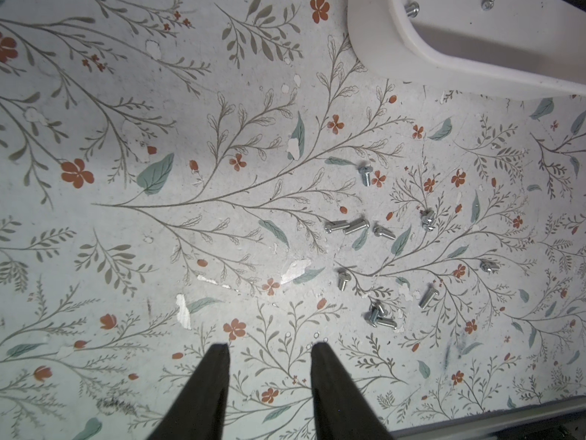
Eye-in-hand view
If the gripper moves 7 centimeters in the direction it points, is it still short of the pin-like screw at (345,277), or not? (Y/N) Y
Could you tell me how far to the left or right the pin-like screw at (345,277) is from the fingers? right: 6.3 centimeters
